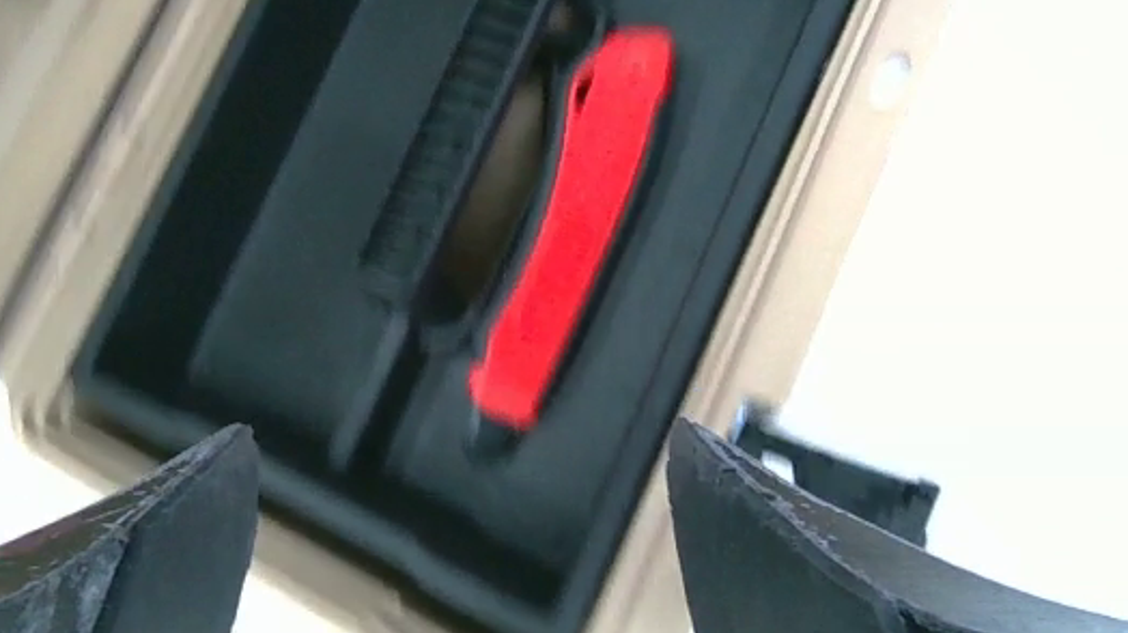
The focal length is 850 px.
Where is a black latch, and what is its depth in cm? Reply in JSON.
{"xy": [896, 504], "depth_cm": 24.7}
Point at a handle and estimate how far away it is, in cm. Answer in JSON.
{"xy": [618, 91], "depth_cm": 29.2}
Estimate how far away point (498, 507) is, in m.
0.298
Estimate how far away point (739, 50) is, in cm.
30.4
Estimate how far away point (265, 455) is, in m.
0.282
